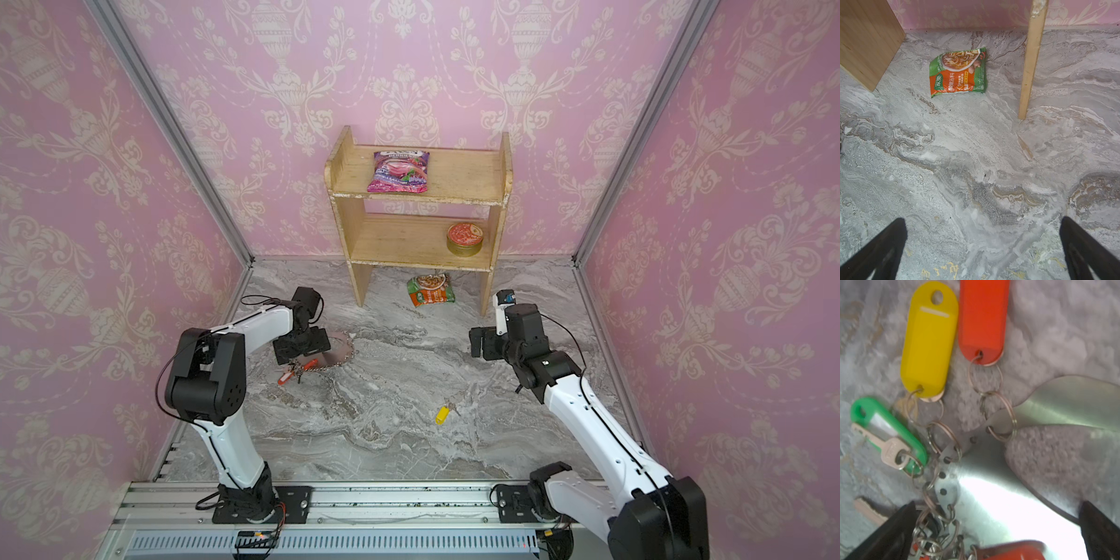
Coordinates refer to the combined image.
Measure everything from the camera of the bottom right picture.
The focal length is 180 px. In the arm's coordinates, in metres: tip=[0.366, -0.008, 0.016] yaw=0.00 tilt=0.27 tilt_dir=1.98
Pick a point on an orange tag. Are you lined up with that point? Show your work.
Orange tag: at (982, 307)
Spot straight below the gripper: (997, 503)
Offset right in the picture ≈ -0.005 m
Offset up in the picture ≈ 0.094 m
Picture right, in the arm's axes = (cos(yaw), sin(yaw)) = (cos(0.00), sin(0.00)) = (1.000, 0.000)
Picture up, in the arm's axes = (-sin(yaw), cos(yaw)) = (0.000, 1.000)
Move = offset right * picture right + offset up * picture up = -0.005 * (1.000, 0.000) + 0.094 * (0.000, 1.000) = (-0.005, 0.094) m
New position = tip + move = (0.366, -0.008) + (-0.005, 0.094) = (0.361, 0.086) m
Distance to move = sqrt((-0.005)^2 + 0.094^2) = 0.094 m
Lined up (within 0.02 m)? 0.094 >= 0.02, so no
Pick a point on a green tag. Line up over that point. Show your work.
Green tag: at (879, 422)
Spot straight below the gripper: (997, 503)
Offset right in the picture ≈ -0.062 m
Offset up in the picture ≈ 0.044 m
Picture right, in the arm's axes = (cos(yaw), sin(yaw)) = (cos(0.00), sin(0.00)) = (1.000, 0.000)
Picture up, in the arm's axes = (-sin(yaw), cos(yaw)) = (0.000, 1.000)
Move = offset right * picture right + offset up * picture up = -0.062 * (1.000, 0.000) + 0.044 * (0.000, 1.000) = (-0.062, 0.044) m
New position = tip + move = (0.366, -0.008) + (-0.062, 0.044) = (0.304, 0.036) m
Distance to move = sqrt((-0.062)^2 + 0.044^2) = 0.076 m
Lined up to begin with (within 0.02 m)? 0.076 >= 0.02, so no
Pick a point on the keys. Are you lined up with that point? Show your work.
Keys: at (888, 448)
Spot straight below the gripper: (997, 503)
Offset right in the picture ≈ -0.059 m
Offset up in the picture ≈ 0.030 m
Picture right, in the arm's axes = (cos(yaw), sin(yaw)) = (cos(0.00), sin(0.00)) = (1.000, 0.000)
Picture up, in the arm's axes = (-sin(yaw), cos(yaw)) = (0.000, 1.000)
Move = offset right * picture right + offset up * picture up = -0.059 * (1.000, 0.000) + 0.030 * (0.000, 1.000) = (-0.059, 0.030) m
New position = tip + move = (0.366, -0.008) + (-0.059, 0.030) = (0.307, 0.022) m
Distance to move = sqrt((-0.059)^2 + 0.030^2) = 0.066 m
Lined up (within 0.02 m)? 0.066 >= 0.02, so no
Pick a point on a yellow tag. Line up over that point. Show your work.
Yellow tag: at (928, 340)
Spot straight below the gripper: (997, 503)
Offset right in the picture ≈ -0.030 m
Offset up in the picture ≈ 0.082 m
Picture right, in the arm's axes = (cos(yaw), sin(yaw)) = (cos(0.00), sin(0.00)) = (1.000, 0.000)
Picture up, in the arm's axes = (-sin(yaw), cos(yaw)) = (0.000, 1.000)
Move = offset right * picture right + offset up * picture up = -0.030 * (1.000, 0.000) + 0.082 * (0.000, 1.000) = (-0.030, 0.082) m
New position = tip + move = (0.366, -0.008) + (-0.030, 0.082) = (0.336, 0.074) m
Distance to move = sqrt((-0.030)^2 + 0.082^2) = 0.087 m
Lined up to begin with (within 0.02 m)? 0.087 >= 0.02, so no
